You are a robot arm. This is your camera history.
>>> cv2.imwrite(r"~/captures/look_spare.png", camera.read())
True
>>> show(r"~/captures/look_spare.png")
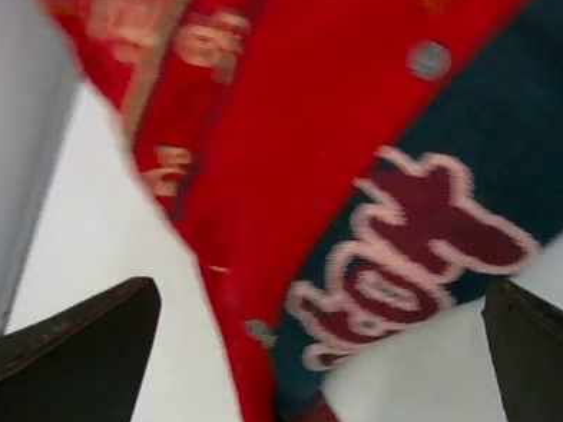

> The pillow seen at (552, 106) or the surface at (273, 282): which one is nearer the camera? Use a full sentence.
In the comparison between the pillow seen at (552, 106) and the surface at (273, 282), the closer to the camera is the pillow seen at (552, 106).
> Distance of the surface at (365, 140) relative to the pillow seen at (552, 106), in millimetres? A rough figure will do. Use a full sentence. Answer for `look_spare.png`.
The actual distance between the pillow seen at (552, 106) and the surface at (365, 140) is close to 61 mm.
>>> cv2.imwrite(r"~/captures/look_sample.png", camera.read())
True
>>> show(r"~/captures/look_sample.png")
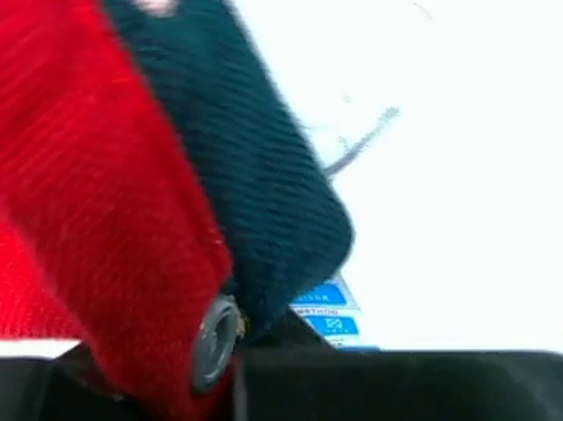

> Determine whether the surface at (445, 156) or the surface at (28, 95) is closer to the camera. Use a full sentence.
Between the surface at (445, 156) and the surface at (28, 95), the one closer to the camera is the surface at (28, 95).
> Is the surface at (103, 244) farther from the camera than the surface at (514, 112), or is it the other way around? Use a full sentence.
Given the surface at (103, 244) and the surface at (514, 112), the farther one from the lens is the surface at (514, 112).
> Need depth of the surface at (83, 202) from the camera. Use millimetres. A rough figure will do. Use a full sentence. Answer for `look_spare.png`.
The surface at (83, 202) sits 530 mm from the camera.
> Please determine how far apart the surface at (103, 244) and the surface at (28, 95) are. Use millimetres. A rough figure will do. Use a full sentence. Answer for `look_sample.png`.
As the crow flies, the surface at (103, 244) to the surface at (28, 95) is 25 mm.
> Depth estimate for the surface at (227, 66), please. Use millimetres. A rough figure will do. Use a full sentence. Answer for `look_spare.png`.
The surface at (227, 66) has a depth from the camera of 234 mm.
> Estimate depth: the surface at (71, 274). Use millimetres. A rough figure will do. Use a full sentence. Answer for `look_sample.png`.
The depth of the surface at (71, 274) is 87 mm.
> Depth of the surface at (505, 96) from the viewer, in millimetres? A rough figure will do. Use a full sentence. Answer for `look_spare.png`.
The picture puts the surface at (505, 96) at a depth of 162 mm.
